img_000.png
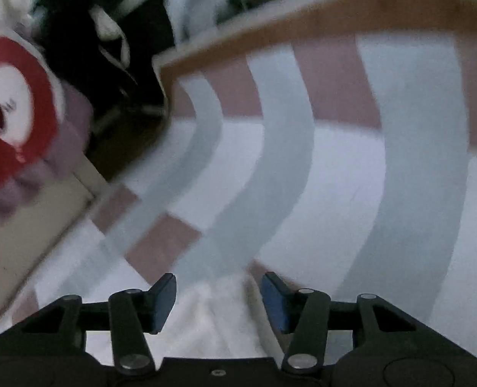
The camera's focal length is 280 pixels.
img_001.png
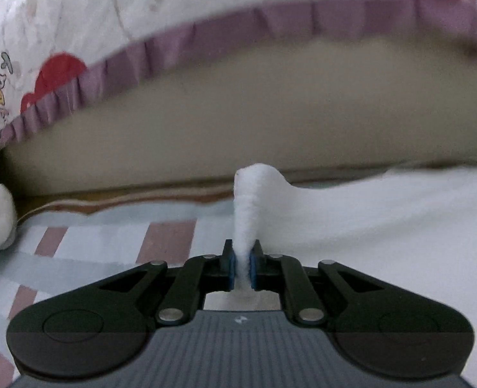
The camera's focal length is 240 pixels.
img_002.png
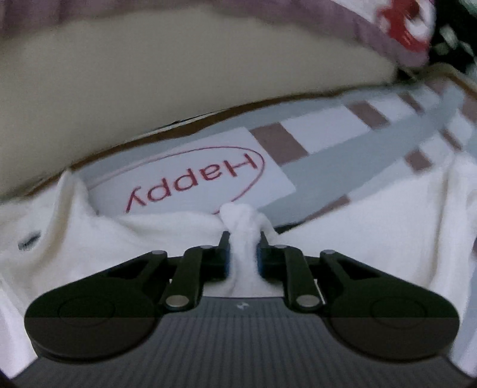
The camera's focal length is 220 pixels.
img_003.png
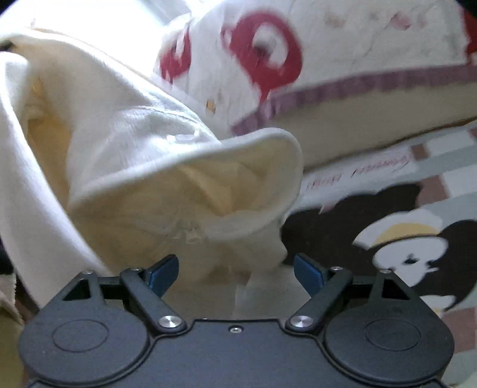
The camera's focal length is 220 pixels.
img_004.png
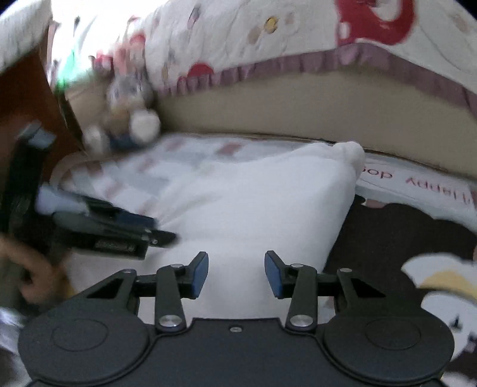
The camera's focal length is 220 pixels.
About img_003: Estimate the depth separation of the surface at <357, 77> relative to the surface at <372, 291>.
Depth difference is 12.5 in.
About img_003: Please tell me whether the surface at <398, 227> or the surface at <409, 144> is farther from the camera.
The surface at <409, 144>.
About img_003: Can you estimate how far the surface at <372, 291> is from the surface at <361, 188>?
Estimated: 16.2 in.
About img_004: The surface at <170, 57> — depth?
Around 26.3 in.
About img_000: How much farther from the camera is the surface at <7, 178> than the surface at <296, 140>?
About 2.0 in.
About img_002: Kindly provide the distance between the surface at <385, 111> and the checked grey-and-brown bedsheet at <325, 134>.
Close to 7.4 in.
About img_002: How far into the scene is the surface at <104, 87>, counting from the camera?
Close to 6.9 in.
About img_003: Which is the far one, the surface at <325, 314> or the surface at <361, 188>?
The surface at <361, 188> is deeper.
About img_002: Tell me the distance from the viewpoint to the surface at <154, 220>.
6.4 in, roughly.
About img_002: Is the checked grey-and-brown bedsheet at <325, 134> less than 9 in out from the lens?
no
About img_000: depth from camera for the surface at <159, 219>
Depth: 12.2 in.
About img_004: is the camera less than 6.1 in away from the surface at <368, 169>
no
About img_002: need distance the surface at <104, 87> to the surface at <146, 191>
~4.6 in
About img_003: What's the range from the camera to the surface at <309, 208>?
It's roughly 18.9 in from the lens.
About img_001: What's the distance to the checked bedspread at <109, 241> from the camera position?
Maybe 11.5 in.
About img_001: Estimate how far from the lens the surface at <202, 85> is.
The camera is 10.2 in from the surface at <202, 85>.
